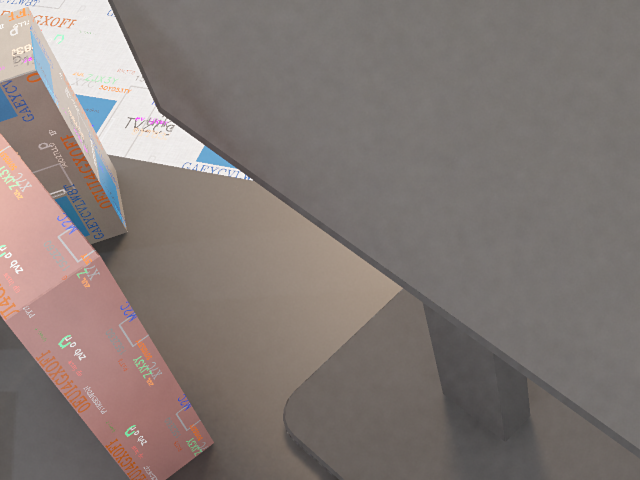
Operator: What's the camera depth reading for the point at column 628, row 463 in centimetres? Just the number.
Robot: 68
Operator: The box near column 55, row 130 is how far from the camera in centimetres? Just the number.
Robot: 79
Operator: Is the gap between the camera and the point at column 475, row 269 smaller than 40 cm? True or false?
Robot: False.
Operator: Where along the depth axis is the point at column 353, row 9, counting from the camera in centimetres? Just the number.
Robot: 45
